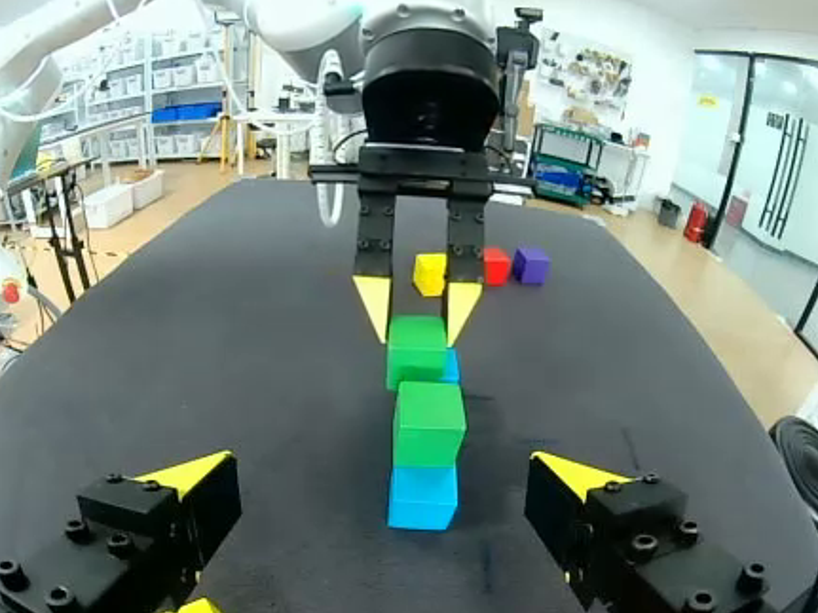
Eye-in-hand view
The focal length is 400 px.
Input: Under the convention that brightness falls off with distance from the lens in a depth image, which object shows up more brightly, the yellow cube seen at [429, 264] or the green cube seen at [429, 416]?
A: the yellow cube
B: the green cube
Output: B
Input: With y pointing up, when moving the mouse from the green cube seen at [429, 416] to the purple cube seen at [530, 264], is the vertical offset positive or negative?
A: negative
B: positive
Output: B
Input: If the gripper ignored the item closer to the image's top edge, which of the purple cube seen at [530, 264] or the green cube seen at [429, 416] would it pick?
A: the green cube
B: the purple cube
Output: A
